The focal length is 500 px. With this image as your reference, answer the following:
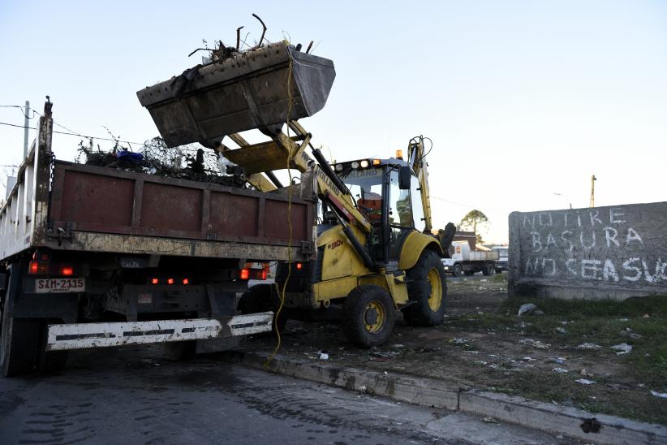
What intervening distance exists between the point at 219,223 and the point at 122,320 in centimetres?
165

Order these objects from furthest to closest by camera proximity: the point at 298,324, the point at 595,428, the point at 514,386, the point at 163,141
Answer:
the point at 298,324 > the point at 163,141 > the point at 514,386 > the point at 595,428

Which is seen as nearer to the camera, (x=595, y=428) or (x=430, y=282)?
(x=595, y=428)

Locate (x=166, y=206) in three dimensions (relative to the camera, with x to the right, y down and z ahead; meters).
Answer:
(-1.59, -0.15, 4.80)

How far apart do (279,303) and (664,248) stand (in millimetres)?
6850

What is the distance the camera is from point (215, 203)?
5137mm

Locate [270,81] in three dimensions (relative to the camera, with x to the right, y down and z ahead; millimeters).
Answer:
(-720, -1611, 5762)

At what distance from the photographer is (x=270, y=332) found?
8.30 meters

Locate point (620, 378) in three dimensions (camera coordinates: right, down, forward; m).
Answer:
(2.84, 1.55, 4.98)

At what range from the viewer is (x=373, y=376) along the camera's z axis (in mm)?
5293

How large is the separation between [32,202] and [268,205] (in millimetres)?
2281

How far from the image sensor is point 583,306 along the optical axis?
368 inches

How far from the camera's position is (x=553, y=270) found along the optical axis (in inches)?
408

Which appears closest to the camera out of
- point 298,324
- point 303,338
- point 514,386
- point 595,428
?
point 595,428

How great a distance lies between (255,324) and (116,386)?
157 centimetres

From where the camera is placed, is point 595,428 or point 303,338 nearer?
point 595,428

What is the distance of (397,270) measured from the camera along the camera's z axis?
26.4 ft

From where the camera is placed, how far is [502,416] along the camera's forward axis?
4.29m

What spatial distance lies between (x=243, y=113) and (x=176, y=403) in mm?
3327

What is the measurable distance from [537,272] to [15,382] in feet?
30.8

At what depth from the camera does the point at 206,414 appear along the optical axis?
4.37m

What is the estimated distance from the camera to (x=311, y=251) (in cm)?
596

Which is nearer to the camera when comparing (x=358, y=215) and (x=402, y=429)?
(x=402, y=429)
